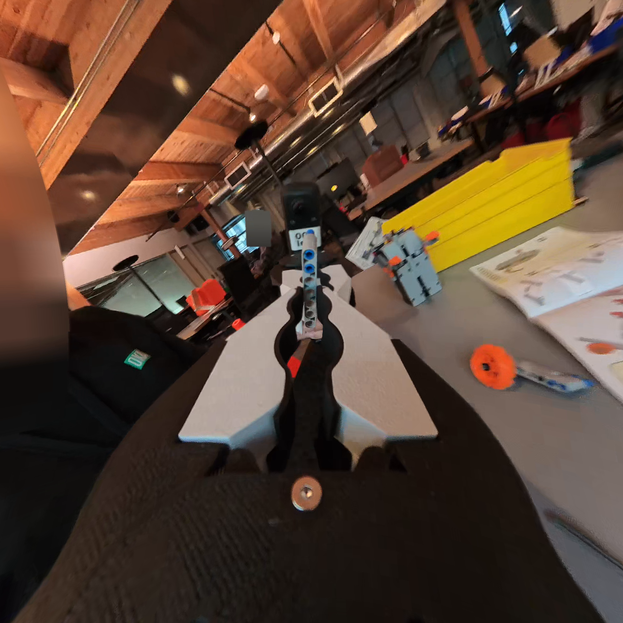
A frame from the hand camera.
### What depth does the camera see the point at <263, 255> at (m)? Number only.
3.52

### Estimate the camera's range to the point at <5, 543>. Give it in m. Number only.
0.21

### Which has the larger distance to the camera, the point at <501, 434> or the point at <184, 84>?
point at <184, 84>

